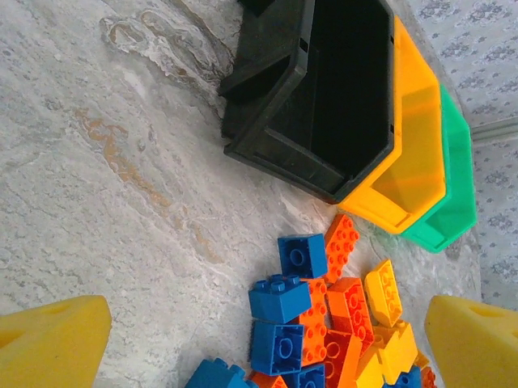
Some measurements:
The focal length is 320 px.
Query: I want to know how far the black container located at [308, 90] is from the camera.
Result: 12.3 inches.
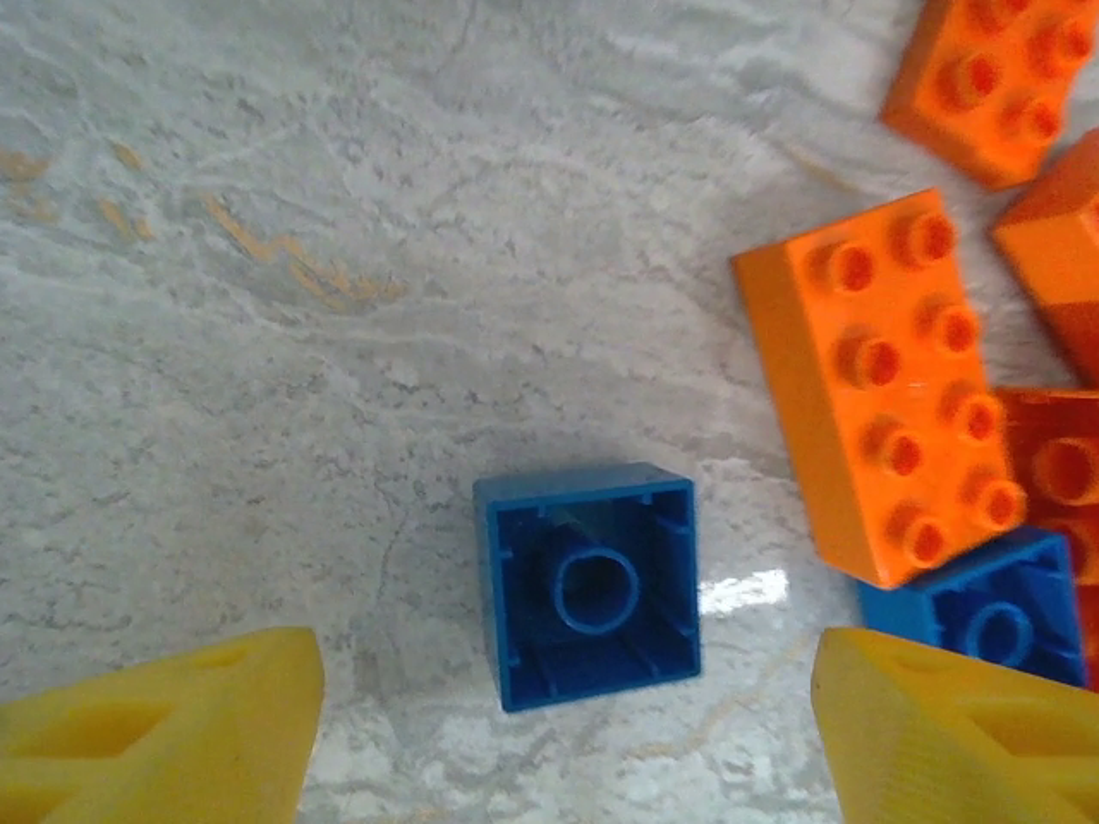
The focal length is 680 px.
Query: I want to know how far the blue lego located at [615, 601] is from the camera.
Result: 4.3 inches.
